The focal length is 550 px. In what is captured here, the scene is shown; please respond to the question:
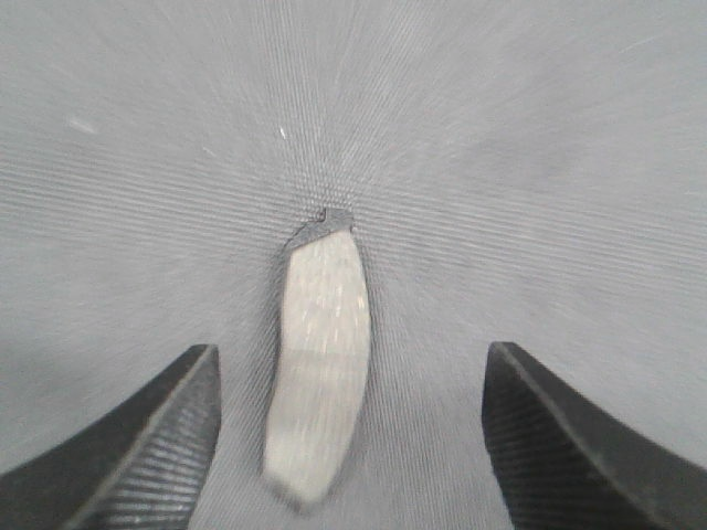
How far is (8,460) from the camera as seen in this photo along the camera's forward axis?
0.208 m

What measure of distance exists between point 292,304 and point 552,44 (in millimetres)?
159

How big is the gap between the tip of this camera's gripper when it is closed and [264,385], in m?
0.110

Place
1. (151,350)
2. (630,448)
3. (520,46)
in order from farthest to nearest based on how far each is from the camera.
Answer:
(520,46) → (151,350) → (630,448)

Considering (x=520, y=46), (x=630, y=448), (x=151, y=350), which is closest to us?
(x=630, y=448)

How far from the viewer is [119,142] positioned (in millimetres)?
217

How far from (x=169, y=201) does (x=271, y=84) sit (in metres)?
0.063

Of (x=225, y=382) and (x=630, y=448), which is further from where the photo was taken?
(x=225, y=382)

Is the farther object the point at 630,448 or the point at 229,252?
the point at 229,252

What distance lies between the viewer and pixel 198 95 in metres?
0.222

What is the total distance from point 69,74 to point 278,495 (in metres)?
0.186

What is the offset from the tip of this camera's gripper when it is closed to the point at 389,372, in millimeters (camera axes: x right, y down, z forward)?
(14, 22, 107)

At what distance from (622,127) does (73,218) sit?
0.763ft

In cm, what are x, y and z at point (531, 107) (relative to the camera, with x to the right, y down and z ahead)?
(7.7, -6.1, 23.8)

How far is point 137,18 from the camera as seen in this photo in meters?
0.219

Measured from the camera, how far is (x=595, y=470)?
72 mm

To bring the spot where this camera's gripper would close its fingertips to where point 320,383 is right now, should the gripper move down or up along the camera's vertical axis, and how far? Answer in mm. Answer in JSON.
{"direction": "down", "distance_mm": 25}

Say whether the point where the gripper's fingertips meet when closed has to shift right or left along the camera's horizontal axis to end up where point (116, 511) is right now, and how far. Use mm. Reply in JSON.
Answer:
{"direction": "left", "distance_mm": 30}

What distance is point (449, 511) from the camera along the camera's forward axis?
22.7cm

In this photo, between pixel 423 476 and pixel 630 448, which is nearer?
pixel 630 448

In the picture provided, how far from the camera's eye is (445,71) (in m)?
0.234

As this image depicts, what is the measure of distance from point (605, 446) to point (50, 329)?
203 millimetres

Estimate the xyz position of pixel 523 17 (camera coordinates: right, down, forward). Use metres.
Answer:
(0.073, -0.100, 0.238)

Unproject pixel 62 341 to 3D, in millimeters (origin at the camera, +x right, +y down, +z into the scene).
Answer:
(-113, 36, 212)

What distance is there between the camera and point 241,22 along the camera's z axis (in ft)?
0.736

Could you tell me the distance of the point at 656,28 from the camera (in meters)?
0.246
